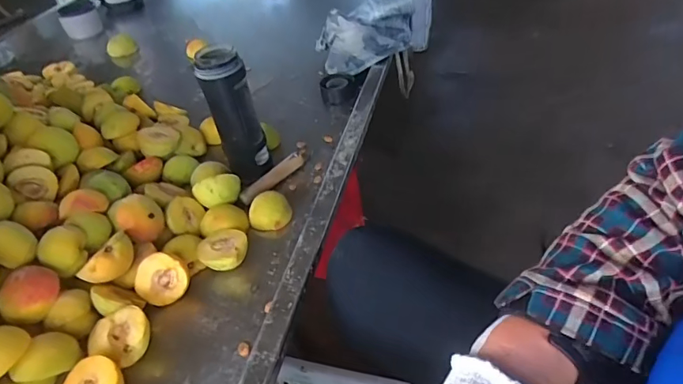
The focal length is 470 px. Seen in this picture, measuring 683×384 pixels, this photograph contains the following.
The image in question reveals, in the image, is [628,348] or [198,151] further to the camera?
[198,151]

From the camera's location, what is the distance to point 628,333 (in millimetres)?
295

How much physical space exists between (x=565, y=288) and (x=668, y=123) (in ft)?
5.174

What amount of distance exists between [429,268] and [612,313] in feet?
0.689

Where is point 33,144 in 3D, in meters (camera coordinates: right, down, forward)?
(-0.429, -0.066, 0.656)

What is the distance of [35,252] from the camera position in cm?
53.7

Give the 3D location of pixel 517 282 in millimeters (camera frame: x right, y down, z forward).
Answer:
(124, 64, 331)

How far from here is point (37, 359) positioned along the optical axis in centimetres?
46.5

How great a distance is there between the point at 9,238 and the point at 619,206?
59.6 cm

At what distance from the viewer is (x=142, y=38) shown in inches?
59.20

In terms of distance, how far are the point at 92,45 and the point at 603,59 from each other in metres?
1.566

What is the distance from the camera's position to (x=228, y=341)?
0.509 meters

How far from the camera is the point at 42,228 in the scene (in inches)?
22.83

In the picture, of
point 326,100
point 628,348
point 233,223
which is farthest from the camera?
point 326,100

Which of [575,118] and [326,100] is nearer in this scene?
[326,100]

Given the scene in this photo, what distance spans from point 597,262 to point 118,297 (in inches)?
19.10

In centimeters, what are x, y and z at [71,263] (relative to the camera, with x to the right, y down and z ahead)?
(-30.8, 8.2, 53.7)

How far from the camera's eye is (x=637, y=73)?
1.551 meters

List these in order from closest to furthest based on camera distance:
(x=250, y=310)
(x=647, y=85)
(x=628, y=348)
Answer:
(x=628, y=348) → (x=250, y=310) → (x=647, y=85)

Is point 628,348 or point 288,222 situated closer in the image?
point 628,348

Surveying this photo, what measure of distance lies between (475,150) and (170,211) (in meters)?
1.212

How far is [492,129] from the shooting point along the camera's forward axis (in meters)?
1.579

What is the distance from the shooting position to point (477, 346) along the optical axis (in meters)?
0.309
